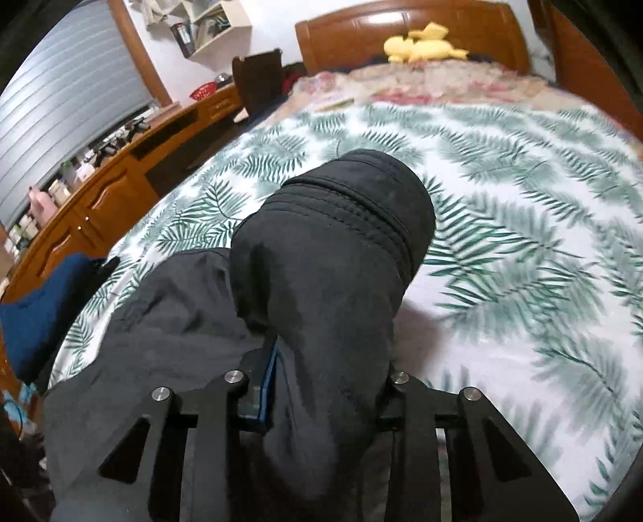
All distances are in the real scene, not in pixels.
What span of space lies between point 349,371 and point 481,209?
0.760ft

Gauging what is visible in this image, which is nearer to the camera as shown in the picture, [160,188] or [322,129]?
[322,129]

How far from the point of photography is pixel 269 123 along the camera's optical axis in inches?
32.55

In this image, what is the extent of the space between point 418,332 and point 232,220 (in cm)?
29.8

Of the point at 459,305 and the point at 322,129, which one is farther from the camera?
the point at 322,129

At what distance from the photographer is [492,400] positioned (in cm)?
10.4

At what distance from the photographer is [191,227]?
0.372 meters

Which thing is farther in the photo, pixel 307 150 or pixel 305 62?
pixel 305 62

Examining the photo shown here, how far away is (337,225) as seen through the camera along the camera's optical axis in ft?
0.263

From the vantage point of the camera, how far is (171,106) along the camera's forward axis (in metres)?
1.282

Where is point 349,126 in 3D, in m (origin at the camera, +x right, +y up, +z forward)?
(0.075, 0.305, 0.477)

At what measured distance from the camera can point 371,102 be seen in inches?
23.62

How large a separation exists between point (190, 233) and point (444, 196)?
36.9 cm

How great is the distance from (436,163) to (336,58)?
57.25 inches

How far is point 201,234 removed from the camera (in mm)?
354

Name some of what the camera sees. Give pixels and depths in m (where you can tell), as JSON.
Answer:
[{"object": "jacket", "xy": [333, 257], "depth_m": 0.075}, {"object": "wooden desk", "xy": [100, 192]}]

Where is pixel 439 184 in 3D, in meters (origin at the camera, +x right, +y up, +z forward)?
(0.148, 0.096, 0.256)

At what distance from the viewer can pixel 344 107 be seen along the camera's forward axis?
61.5 cm
